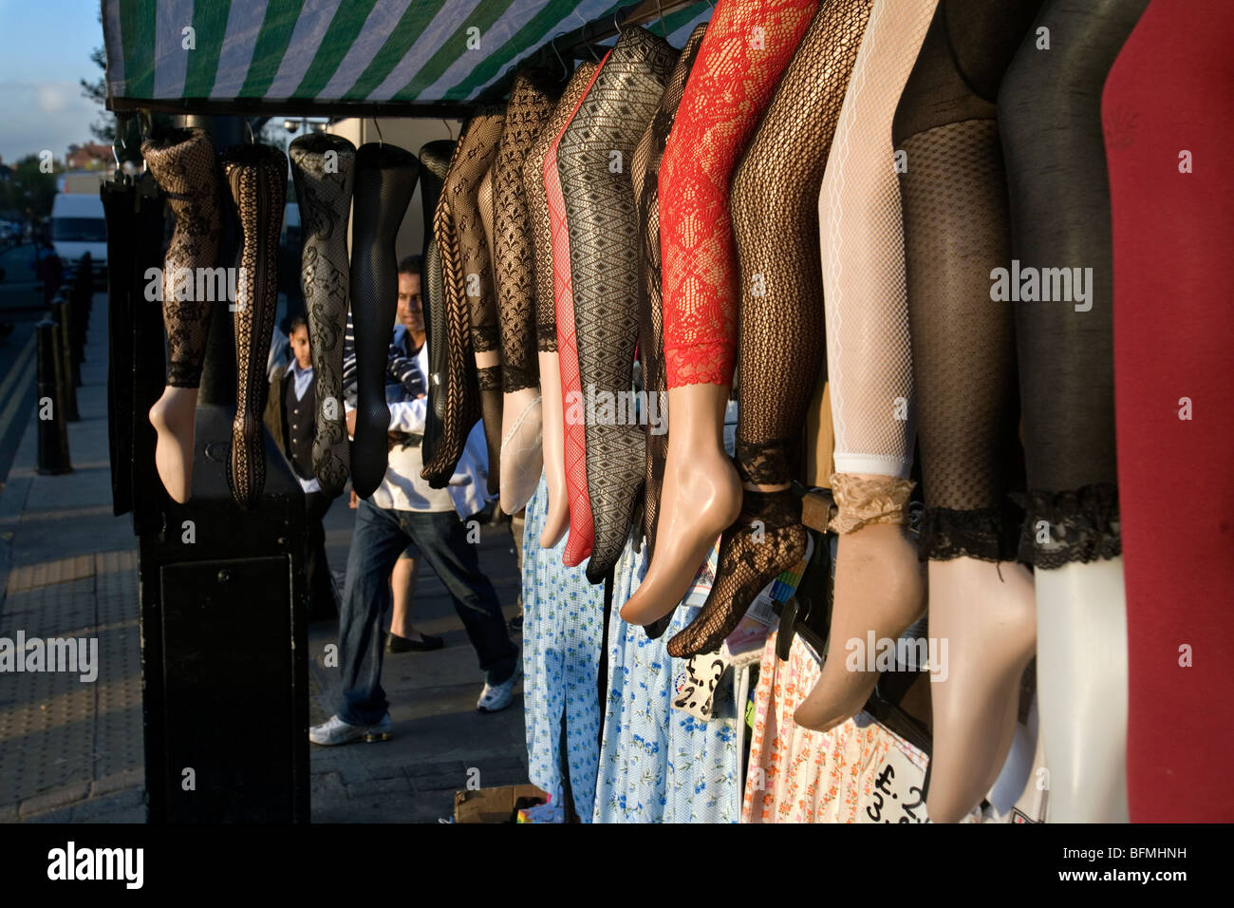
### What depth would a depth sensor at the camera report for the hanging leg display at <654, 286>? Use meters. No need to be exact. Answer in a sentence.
The hanging leg display at <654, 286> appears at a camera distance of 2.0 metres.

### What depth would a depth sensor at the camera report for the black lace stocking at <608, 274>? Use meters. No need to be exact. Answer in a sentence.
The black lace stocking at <608, 274> appears at a camera distance of 2.2 metres.

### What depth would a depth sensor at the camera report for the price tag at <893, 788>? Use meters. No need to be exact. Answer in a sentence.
The price tag at <893, 788> appears at a camera distance of 2.3 metres.

